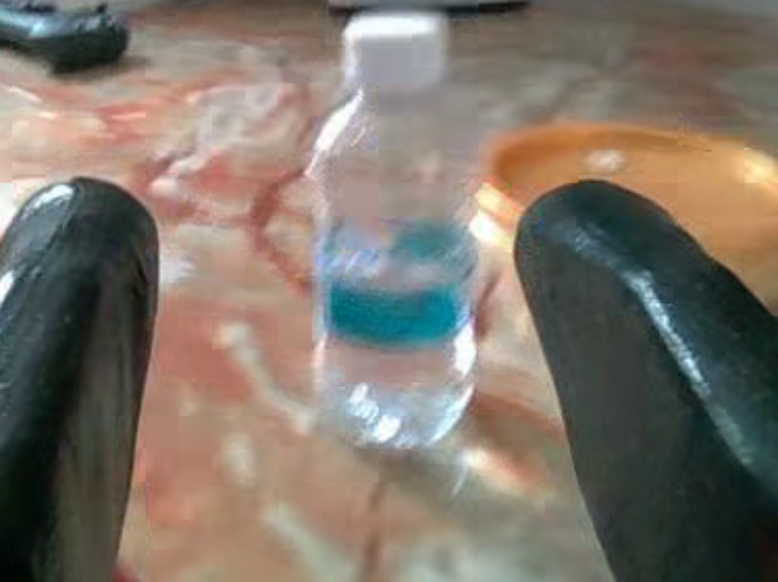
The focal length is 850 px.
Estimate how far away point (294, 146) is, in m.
0.53
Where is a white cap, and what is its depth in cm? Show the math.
Location: (396, 46)
Edge pixels: (344, 51), (446, 51)
Size in the image = 446 − 344 = 102 px
Actual size ≈ 2.9 cm
Depth = focal length × actual size / size in the image = 850 × 2.9 / 102 = 24.2 cm
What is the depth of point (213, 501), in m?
0.25
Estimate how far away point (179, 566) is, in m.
0.23
